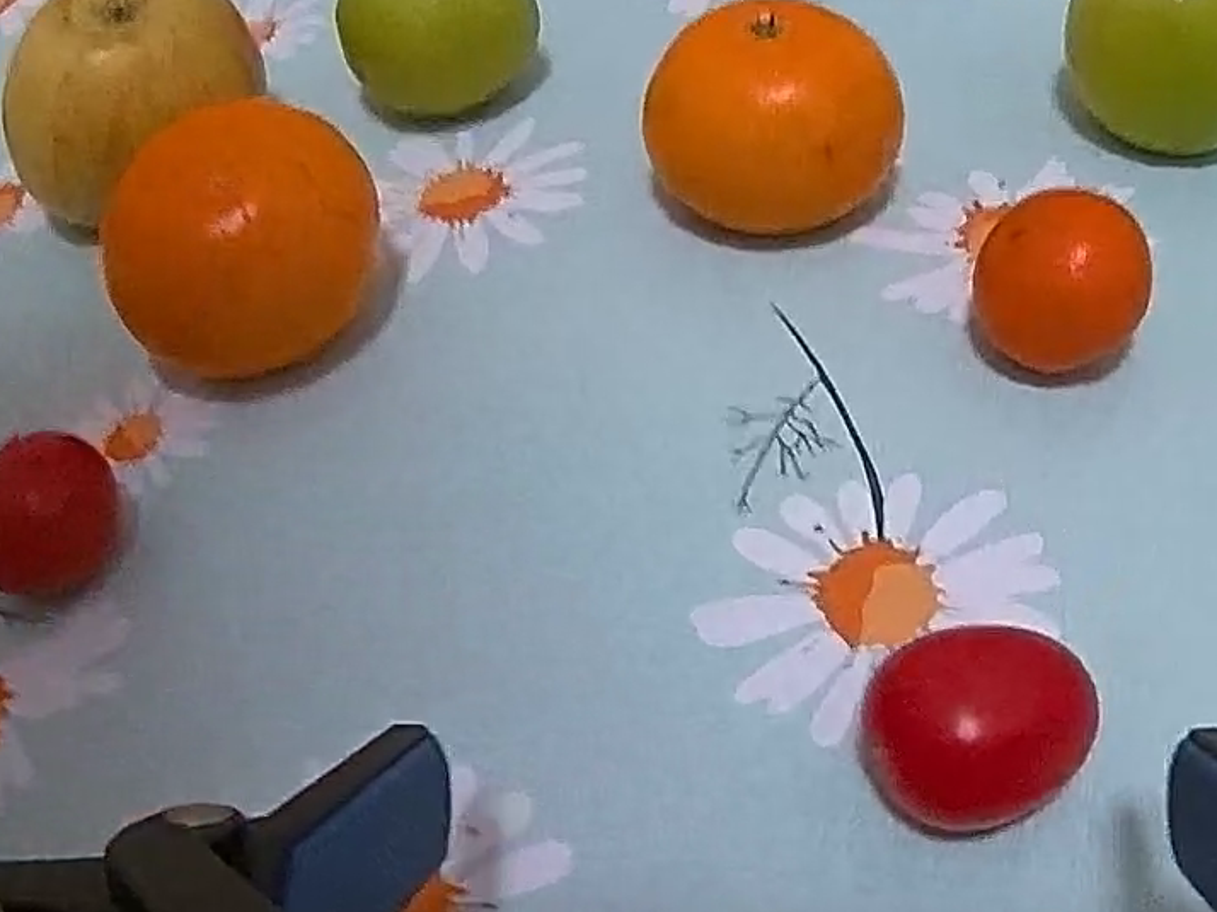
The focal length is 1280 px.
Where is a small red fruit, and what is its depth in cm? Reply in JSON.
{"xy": [38, 507], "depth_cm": 20.5}
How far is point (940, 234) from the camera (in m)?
0.285
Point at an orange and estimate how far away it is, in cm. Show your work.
Location: (767, 115)
Endpoints: (643, 117), (902, 117)
Span in pixels = 902 − 643 = 259 px
True span ≈ 5.7 cm
Depth = focal length × true span ÷ span in pixels = 1280 × 5.7 ÷ 259 = 28.2 cm
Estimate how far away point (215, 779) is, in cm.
19.2
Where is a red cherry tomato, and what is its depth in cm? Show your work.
Location: (975, 721)
Endpoints: (859, 729), (1096, 729)
Span in pixels = 1096 − 859 = 237 px
True span ≈ 3.4 cm
Depth = focal length × true span ÷ span in pixels = 1280 × 3.4 ÷ 237 = 18.4 cm
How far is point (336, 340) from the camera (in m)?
0.266
